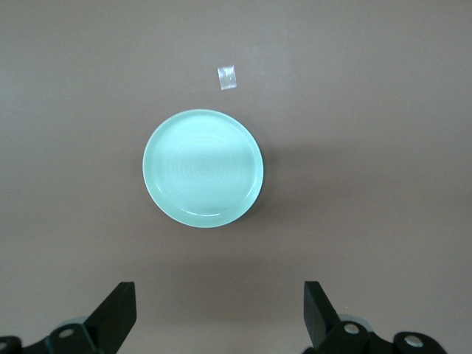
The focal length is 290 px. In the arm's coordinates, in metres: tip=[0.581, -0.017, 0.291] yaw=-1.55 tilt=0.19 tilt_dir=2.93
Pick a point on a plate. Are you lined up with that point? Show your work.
Plate: at (203, 166)
Spot straight below the gripper: (239, 168)
Error right in the picture ≈ -0.056 m
Error up in the picture ≈ 0.004 m
Picture right, in the arm's axes = (cos(yaw), sin(yaw)) = (cos(-1.55), sin(-1.55)) = (0.021, -1.000)
Picture up, in the arm's axes = (-sin(yaw), cos(yaw)) = (1.000, 0.021)
Move = error right · picture right + error up · picture up = -0.056 · (0.021, -1.000) + 0.004 · (1.000, 0.021) = (0.003, 0.056) m
Target = tip + move = (0.581, -0.017) + (0.003, 0.056) = (0.584, 0.039) m
Length of the move = √(0.003² + 0.056²) = 0.056 m
Lined up (within 0.02 m)? 0.056 ≥ 0.02, so no
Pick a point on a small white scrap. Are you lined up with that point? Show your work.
Small white scrap: at (226, 74)
Spot straight below the gripper: (239, 168)
Error right in the picture ≈ -0.016 m
Error up in the picture ≈ 0.140 m
Picture right, in the arm's axes = (cos(yaw), sin(yaw)) = (cos(-1.55), sin(-1.55)) = (0.021, -1.000)
Picture up, in the arm's axes = (-sin(yaw), cos(yaw)) = (1.000, 0.021)
Move = error right · picture right + error up · picture up = -0.016 · (0.021, -1.000) + 0.140 · (1.000, 0.021) = (0.140, 0.019) m
Target = tip + move = (0.581, -0.017) + (0.140, 0.019) = (0.721, 0.002) m
Length of the move = √(0.140² + 0.019²) = 0.141 m
Lined up (within 0.02 m)? 0.141 ≥ 0.02, so no
